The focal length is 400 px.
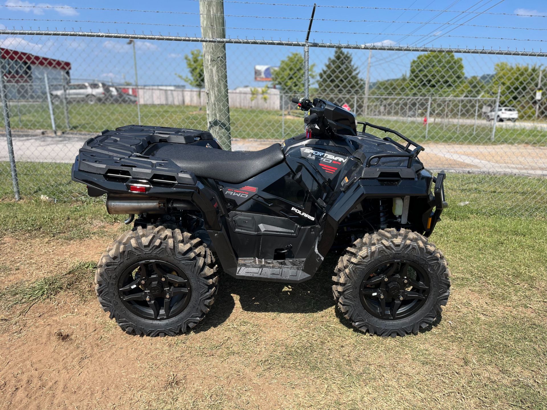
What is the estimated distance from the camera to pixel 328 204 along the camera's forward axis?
307 centimetres

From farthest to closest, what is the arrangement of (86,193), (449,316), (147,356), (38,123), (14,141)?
(38,123)
(14,141)
(86,193)
(449,316)
(147,356)

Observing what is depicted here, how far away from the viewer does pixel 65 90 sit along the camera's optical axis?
14.4 meters

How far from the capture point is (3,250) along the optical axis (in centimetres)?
430

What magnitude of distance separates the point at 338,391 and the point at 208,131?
9.01 feet

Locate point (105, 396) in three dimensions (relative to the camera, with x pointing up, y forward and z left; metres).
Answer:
(-1.18, 2.43, 1.03)

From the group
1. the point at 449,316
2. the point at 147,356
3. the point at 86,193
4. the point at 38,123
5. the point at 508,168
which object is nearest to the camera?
the point at 147,356

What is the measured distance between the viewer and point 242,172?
2.99 meters

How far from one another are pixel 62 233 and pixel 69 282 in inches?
54.0

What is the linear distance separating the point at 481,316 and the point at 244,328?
201 cm

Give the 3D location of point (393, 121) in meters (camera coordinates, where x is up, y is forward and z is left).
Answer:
(3.99, 18.94, -5.73)

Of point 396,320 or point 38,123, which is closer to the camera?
point 396,320

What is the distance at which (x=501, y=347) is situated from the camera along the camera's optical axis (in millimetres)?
2943

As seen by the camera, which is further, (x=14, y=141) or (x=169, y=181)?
(x=14, y=141)

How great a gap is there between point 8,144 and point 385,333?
5.45 meters

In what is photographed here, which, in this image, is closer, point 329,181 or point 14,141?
point 329,181

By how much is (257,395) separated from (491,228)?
13.7 ft

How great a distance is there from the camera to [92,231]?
16.2ft

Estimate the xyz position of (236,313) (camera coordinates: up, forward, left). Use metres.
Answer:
(-0.91, 3.34, 0.31)

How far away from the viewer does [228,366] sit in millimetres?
2709

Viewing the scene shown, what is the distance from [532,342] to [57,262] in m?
4.35

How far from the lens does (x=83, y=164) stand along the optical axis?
2760 millimetres

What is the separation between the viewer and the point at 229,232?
3133mm
